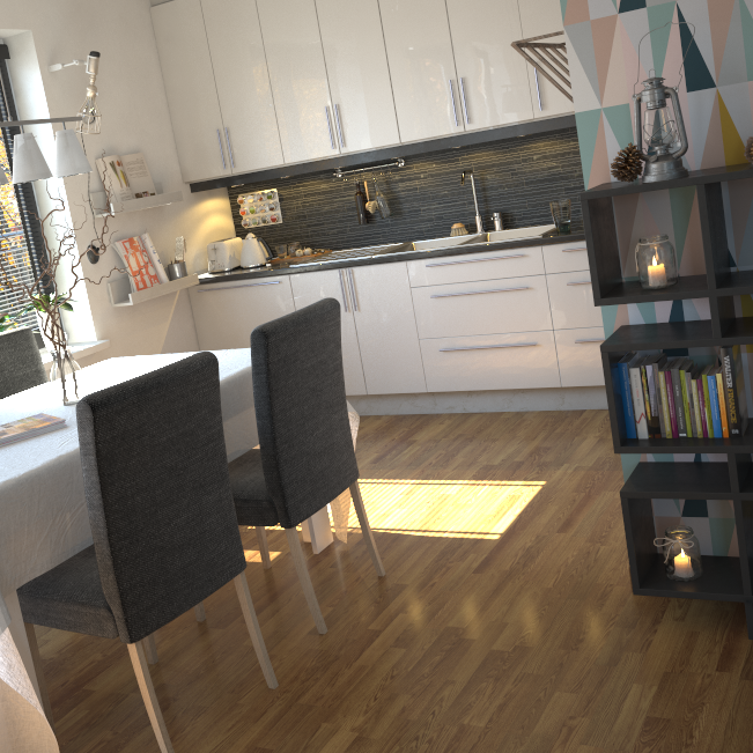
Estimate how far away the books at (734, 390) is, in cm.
265.1
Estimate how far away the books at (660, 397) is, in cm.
274.8
